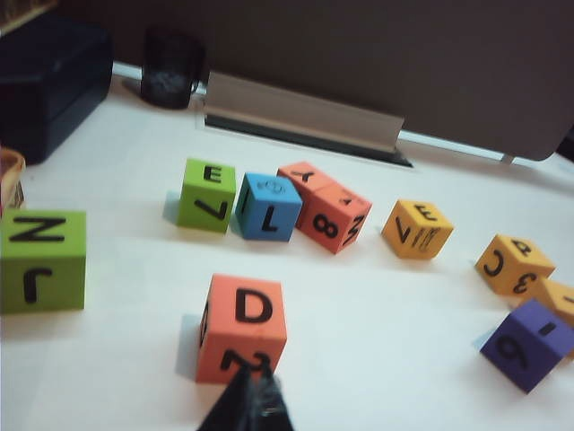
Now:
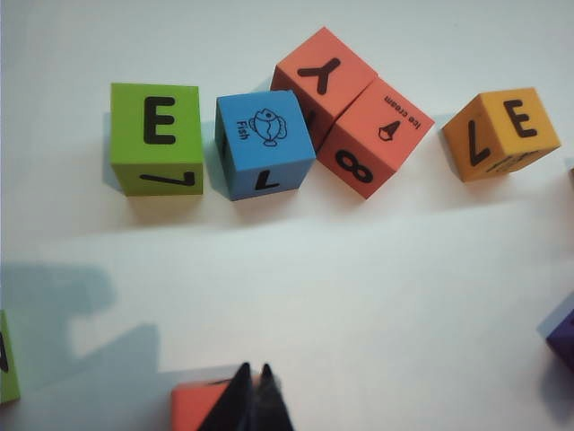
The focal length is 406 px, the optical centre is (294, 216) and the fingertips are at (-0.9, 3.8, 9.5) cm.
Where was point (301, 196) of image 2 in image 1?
[290, 247]
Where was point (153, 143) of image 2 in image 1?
[208, 180]
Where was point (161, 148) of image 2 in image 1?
[213, 183]
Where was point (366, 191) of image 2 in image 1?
[334, 247]
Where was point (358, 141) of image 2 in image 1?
[327, 203]
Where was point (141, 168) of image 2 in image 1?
[198, 191]
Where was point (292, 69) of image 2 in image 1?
[287, 171]
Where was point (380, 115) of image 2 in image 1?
[340, 195]
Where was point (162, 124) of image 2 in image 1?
[214, 175]
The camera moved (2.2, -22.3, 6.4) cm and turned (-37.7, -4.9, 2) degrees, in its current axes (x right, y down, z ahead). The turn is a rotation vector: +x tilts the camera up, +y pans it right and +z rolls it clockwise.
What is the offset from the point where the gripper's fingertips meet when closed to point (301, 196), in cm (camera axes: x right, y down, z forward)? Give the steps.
Match in image 1: (290, 247)
Lens distortion: small
Corrected for the turn = (290, 247) rotated by (37.7, 4.9, -2) degrees = (325, -52)
Disparity in y = -52 − 196 = -248 px
Pixels from centre = -52 − 216 = -268 px
Depth = (focal length × move down − pixels from centre × move ahead) ÷ disparity = (406 × (-22.3) − (-268) × 6.4) ÷ (-248) = (-9053.8 − (-1715.2)) ÷ (-248) = -7338.6 ÷ (-248) = 29.6 cm
Right of the camera = (x − centre x) × depth ÷ focal length = (301 − 294) × 29.6 ÷ 406 = 0.5 cm
Down from the camera = (y − centre y) × depth ÷ focal length = (196 − 216) × 29.6 ÷ 406 = -1.5 cm
Offset = (right, down, depth) − fingertips = (0.5, -1.5, 29.6) − (-0.9, 3.8, 9.5) = (1.4, -5.3, 20.1) cm
Would closing now pinch that exact spot? no
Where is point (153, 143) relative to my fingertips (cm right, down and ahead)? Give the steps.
Match in image 1: (208, 180)
Lens distortion: small
Corrected for the turn = (208, 180) rotated by (37.7, 4.9, -2) degrees = (214, -151)
Disparity in y = -151 − 143 = -294 px
Pixels from centre = -151 − 216 = -367 px
Depth = (focal length × move down − pixels from centre × move ahead) ÷ disparity = (406 × (-22.3) − (-367) × 6.4) ÷ (-294) = (-9053.8 − (-2348.8)) ÷ (-294) = -6705 ÷ (-294) = 22.8 cm
Right of the camera = (x − centre x) × depth ÷ focal length = (153 − 294) × 22.8 ÷ 406 = -7.9 cm
Down from the camera = (y − centre y) × depth ÷ focal length = (143 − 216) × 22.8 ÷ 406 = -4.1 cm
Offset = (right, down, depth) − fingertips = (-7.9, -4.1, 22.8) − (-0.9, 3.8, 9.5) = (-7.0, -7.9, 13.3) cm
Would closing now pinch that exact spot? no
